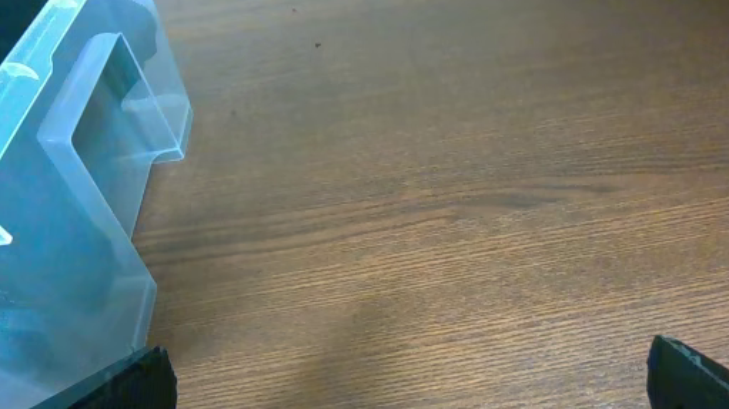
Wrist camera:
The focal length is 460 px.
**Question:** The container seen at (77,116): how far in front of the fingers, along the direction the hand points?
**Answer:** 12.1 cm

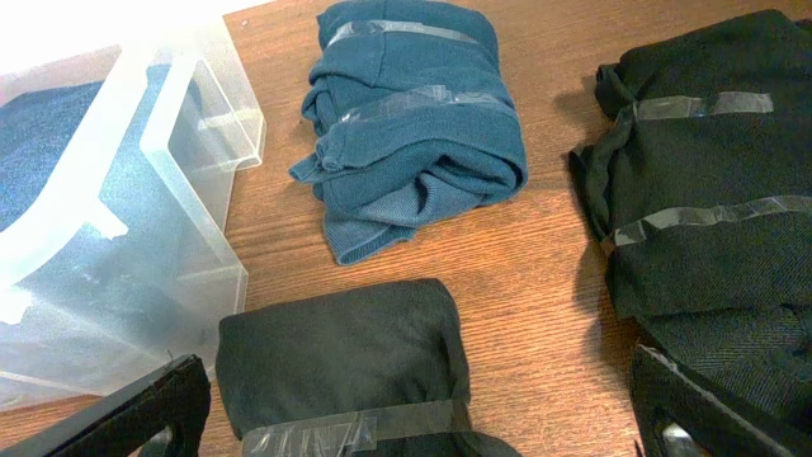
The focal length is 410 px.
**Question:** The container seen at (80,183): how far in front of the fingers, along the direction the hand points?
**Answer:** 5.1 cm

